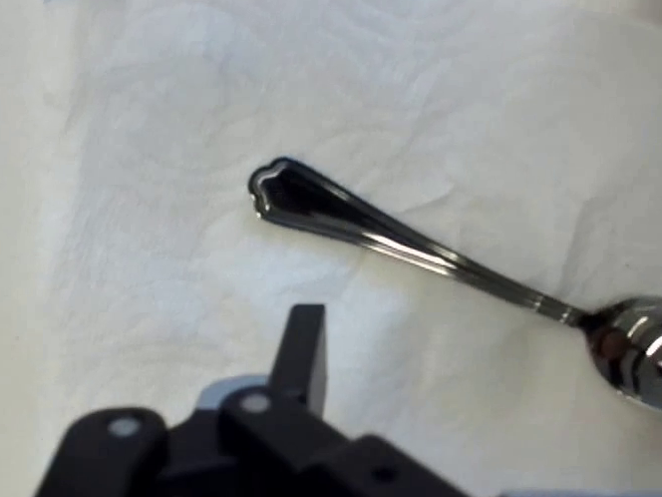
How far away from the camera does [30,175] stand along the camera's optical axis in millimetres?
208

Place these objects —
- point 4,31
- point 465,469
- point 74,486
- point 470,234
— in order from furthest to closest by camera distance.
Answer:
1. point 465,469
2. point 470,234
3. point 4,31
4. point 74,486

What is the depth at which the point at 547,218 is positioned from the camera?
0.22 meters

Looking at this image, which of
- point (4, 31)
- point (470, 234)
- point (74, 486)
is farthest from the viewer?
point (470, 234)

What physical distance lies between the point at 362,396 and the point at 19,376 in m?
0.10

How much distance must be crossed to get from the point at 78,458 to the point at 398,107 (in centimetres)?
13.7

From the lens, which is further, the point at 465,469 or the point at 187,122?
the point at 465,469

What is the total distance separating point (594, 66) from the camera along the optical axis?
211 mm

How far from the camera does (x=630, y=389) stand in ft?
0.76

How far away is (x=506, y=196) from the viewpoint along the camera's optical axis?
219 mm

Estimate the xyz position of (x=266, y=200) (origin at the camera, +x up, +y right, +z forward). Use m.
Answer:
(0.014, -0.018, 0.212)

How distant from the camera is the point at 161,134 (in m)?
0.21

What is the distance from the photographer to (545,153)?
21.7 centimetres

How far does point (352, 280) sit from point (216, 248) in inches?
1.64

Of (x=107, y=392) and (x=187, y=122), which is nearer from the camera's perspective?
(x=187, y=122)

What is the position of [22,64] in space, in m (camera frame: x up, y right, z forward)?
(0.048, -0.081, 0.200)

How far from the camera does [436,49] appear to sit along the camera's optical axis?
0.673 feet

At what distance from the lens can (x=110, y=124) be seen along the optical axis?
20.5 cm

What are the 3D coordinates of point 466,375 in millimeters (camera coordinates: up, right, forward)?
(-41, 44, 235)

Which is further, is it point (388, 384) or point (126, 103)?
point (388, 384)

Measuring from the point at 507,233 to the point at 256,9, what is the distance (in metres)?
0.10

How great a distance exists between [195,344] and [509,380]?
0.333 ft

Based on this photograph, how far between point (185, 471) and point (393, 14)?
5.46 inches
